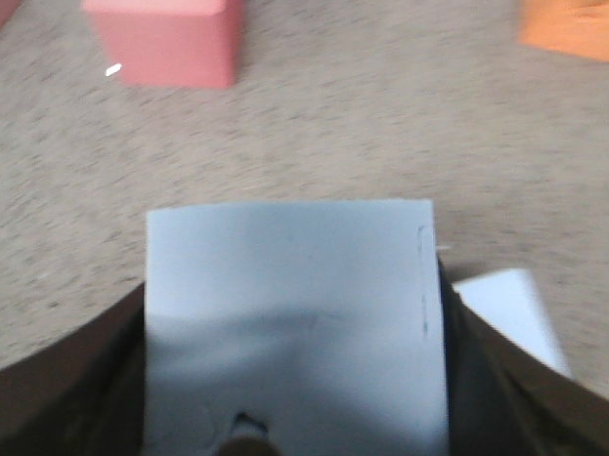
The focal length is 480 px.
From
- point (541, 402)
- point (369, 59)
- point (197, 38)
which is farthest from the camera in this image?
point (369, 59)

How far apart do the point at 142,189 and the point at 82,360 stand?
18.7 centimetres

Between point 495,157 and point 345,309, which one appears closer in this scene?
point 345,309

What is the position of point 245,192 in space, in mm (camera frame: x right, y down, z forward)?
(-31, -19, 253)

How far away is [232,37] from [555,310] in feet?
0.70

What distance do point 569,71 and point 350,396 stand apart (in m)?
0.27

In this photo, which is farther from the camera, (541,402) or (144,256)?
(144,256)

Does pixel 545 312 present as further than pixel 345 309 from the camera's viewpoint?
Yes

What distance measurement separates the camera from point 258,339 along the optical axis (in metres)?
0.09

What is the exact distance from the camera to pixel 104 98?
0.27m

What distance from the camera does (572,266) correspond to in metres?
0.24

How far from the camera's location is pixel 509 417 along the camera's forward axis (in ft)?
0.26

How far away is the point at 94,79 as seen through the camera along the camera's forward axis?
0.27 metres

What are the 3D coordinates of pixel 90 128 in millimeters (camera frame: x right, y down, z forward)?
(-117, -55, 262)

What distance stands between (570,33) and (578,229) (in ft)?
0.37

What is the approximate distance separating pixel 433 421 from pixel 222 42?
20.3 cm

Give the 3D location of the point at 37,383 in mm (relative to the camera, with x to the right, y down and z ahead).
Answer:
(-38, 22, 70)

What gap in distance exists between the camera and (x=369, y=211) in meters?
0.09

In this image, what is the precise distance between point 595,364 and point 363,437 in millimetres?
195

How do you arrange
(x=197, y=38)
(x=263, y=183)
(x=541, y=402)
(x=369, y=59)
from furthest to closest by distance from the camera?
(x=369, y=59) → (x=263, y=183) → (x=197, y=38) → (x=541, y=402)

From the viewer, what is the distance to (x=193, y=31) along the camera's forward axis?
0.733ft

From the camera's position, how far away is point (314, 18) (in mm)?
287

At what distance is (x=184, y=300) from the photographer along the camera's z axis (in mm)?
88
